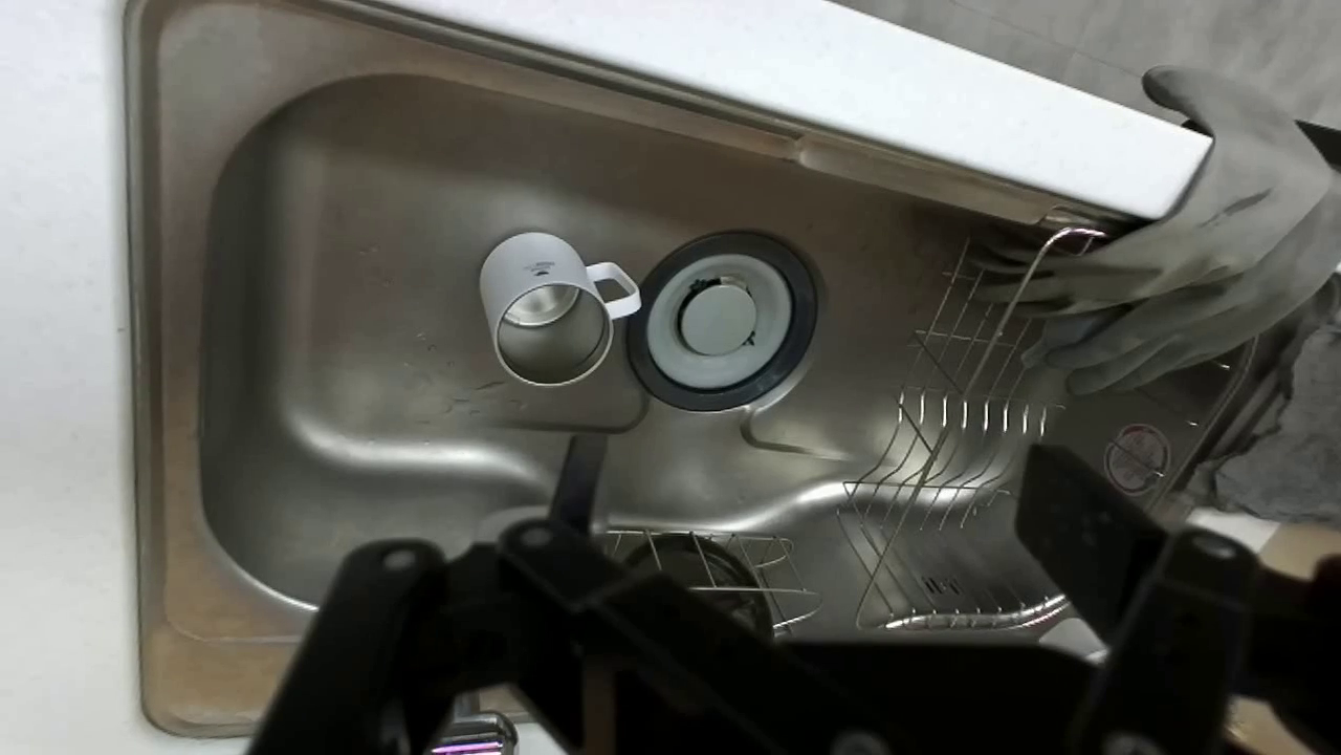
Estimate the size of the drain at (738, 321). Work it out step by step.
Physical span ≈ 18.0 cm
Edge pixels: (631, 321), (814, 321)
Span in pixels = 814 − 631 = 183 px
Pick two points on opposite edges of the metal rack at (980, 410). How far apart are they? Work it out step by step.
Physical span ≈ 33.7 cm
Edge pixels: (949, 271), (951, 627)
Span in pixels = √((951 − 949)² + (627 − 271)²) = 356 px
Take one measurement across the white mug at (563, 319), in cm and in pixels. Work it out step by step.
Physical span ≈ 11.6 cm
Edge pixels: (483, 264), (607, 350)
Span in pixels = √((607 − 483)² + (350 − 264)²) = 151 px
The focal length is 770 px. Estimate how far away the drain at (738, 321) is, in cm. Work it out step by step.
Distance from the camera = focal length × physical span ÷ span in pixels = 770 × 18.0 ÷ 183 = 75.7 cm
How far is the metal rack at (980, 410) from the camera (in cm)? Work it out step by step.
Distance from the camera = focal length × physical span ÷ span in pixels = 770 × 33.7 ÷ 356 = 72.9 cm
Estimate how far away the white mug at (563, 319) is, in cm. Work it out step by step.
Distance from the camera = focal length × physical span ÷ span in pixels = 770 × 11.6 ÷ 151 = 59.2 cm
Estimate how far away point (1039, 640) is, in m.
0.777
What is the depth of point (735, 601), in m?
0.700
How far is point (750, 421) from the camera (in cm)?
77.3
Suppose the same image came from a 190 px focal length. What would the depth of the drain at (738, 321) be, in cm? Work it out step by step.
Distance from the camera = focal length × physical span ÷ span in pixels = 190 × 18.0 ÷ 183 = 18.7 cm
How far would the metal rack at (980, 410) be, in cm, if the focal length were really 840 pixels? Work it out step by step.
Distance from the camera = focal length × physical span ÷ span in pixels = 840 × 33.7 ÷ 356 = 79.5 cm
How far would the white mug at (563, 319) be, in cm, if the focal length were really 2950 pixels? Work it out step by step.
Distance from the camera = focal length × physical span ÷ span in pixels = 2950 × 11.6 ÷ 151 = 226.6 cm
